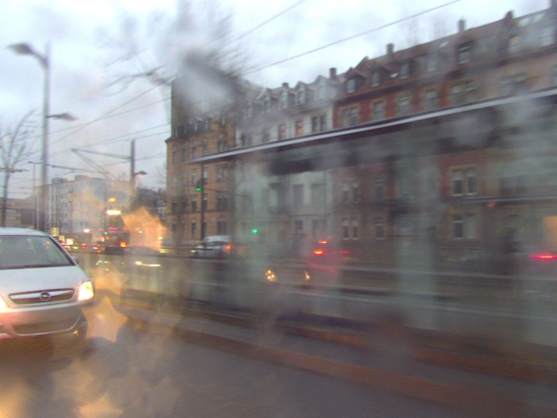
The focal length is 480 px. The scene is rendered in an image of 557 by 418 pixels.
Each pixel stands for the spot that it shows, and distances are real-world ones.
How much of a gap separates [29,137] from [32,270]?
44.1 ft

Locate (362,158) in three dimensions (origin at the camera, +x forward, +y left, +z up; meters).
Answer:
(7.57, -1.35, 0.79)

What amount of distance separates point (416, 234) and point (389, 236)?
284cm

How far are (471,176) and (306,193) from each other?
687 inches

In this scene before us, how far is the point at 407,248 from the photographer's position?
4136cm

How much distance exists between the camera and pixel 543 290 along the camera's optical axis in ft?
40.1

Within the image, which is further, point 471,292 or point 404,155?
point 471,292

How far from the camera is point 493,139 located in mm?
5984

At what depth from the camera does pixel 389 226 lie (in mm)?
42476

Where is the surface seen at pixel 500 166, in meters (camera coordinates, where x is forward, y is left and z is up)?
(35.80, -17.12, 3.16)

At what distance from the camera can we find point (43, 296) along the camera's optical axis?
7.08 metres

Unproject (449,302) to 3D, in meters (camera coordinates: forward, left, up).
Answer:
(10.83, -4.00, -2.11)

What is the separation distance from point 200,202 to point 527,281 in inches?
2093

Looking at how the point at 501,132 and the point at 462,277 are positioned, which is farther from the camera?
the point at 462,277

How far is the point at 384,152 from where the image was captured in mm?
7230

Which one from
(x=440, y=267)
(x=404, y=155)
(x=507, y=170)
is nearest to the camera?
(x=404, y=155)

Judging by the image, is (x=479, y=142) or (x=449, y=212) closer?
(x=479, y=142)

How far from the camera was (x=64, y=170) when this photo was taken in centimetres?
3078

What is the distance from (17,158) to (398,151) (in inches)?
621

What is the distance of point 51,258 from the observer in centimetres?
723

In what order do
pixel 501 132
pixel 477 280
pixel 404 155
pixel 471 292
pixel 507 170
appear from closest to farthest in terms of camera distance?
pixel 501 132 < pixel 404 155 < pixel 471 292 < pixel 477 280 < pixel 507 170

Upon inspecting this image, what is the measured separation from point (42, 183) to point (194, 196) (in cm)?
5077

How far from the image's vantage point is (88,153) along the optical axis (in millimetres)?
32079
